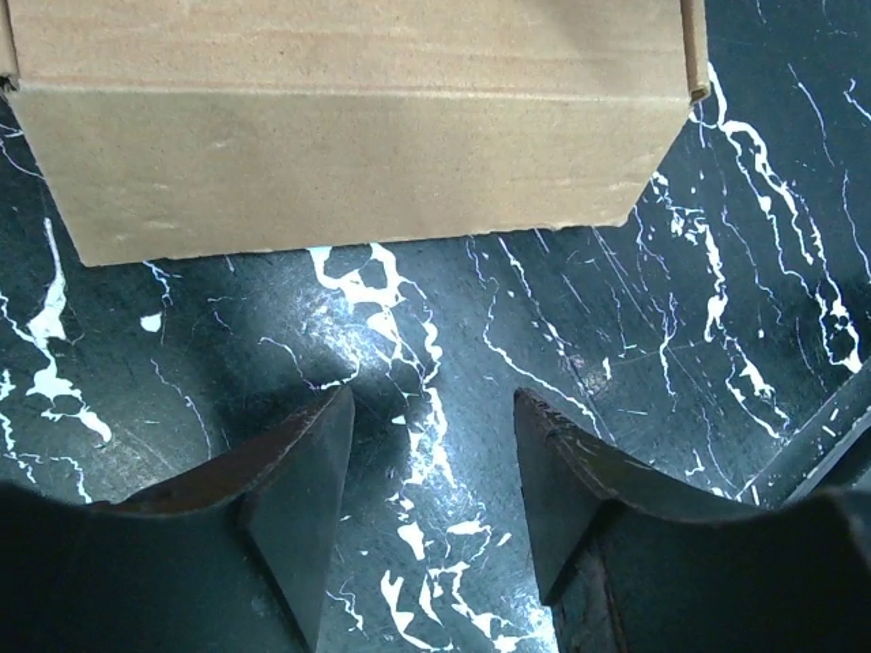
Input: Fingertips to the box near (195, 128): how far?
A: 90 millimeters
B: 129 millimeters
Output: A
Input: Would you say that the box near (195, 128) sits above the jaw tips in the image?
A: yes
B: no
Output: A
